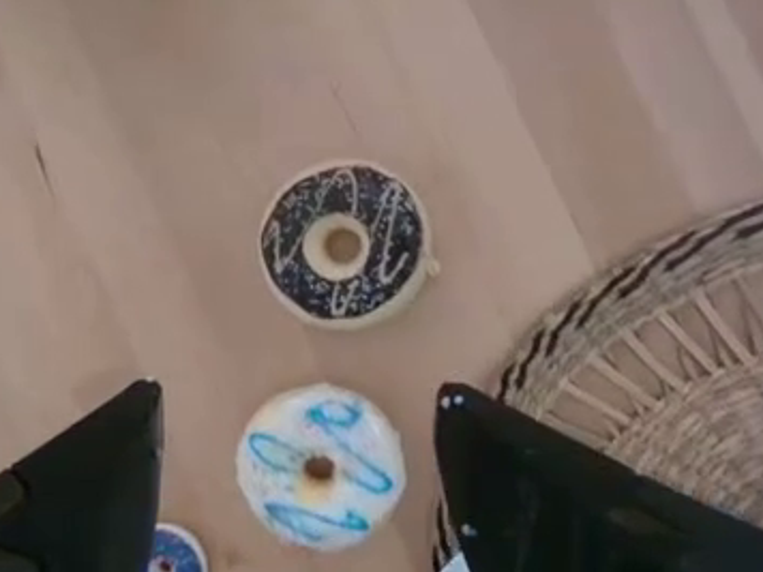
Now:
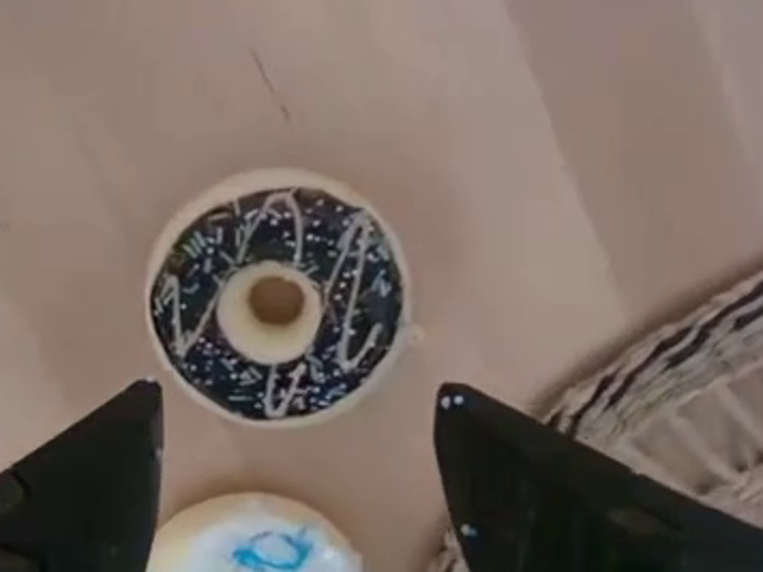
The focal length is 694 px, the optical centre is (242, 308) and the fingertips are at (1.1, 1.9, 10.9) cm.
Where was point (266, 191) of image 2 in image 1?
[336, 168]
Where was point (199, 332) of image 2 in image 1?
[291, 257]
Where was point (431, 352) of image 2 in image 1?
[449, 284]
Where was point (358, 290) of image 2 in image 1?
[392, 229]
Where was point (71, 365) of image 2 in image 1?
[209, 287]
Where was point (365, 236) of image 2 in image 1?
[397, 195]
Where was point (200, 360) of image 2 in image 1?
[290, 276]
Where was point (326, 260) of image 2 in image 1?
[372, 210]
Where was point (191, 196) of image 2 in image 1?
[290, 174]
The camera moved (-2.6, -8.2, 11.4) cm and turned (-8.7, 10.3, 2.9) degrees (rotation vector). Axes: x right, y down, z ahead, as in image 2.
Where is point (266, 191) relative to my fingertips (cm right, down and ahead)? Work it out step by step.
In image 1: (336, 168)
Lens distortion: small
With the camera's turn undone = (336, 168) rotated by (8.7, -10.3, -2.9) degrees = (202, 54)
Parallax in y = 54 - 191 = -137 px
Pixels from centre = 54 - 308 = -254 px
Depth = (focal length × move down - pixels from centre × move ahead) / parallax = (694 × (-8.2) - (-254) × 11.4) / (-137) = (-5690.8 - (-2895.6)) / (-137) = -2795.2 / (-137) = 20.4 cm
Right of the camera = (x - centre x) × depth / focal length = (266 - 242) × 20.4 / 694 = 0.7 cm
Down from the camera = (y - centre y) × depth / focal length = (191 - 308) × 20.4 / 694 = -3.4 cm
Offset = (right, down, depth) - fingertips = (0.7, -3.4, 20.4) - (1.1, 1.9, 10.9) = (-0.4, -5.3, 9.5) cm
Between the fingers? no
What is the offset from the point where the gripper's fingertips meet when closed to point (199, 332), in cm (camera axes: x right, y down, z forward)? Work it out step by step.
In image 1: (291, 257)
Lens distortion: small
With the camera's turn undone = (291, 257) rotated by (8.7, -10.3, -2.9) degrees = (160, 149)
Parallax in y = 149 - 332 = -183 px
Pixels from centre = 149 - 308 = -159 px
Depth = (focal length × move down - pixels from centre × move ahead) / parallax = (694 × (-8.2) - (-159) × 11.4) / (-183) = (-5690.8 - (-1812.6)) / (-183) = -3878.2 / (-183) = 21.2 cm
Right of the camera = (x - centre x) × depth / focal length = (199 - 242) × 21.2 / 694 = -1.3 cm
Down from the camera = (y - centre y) × depth / focal length = (332 - 308) × 21.2 / 694 = 0.7 cm
Offset = (right, down, depth) - fingertips = (-1.3, 0.7, 21.2) - (1.1, 1.9, 10.9) = (-2.4, -1.2, 10.3) cm
Between the fingers? no
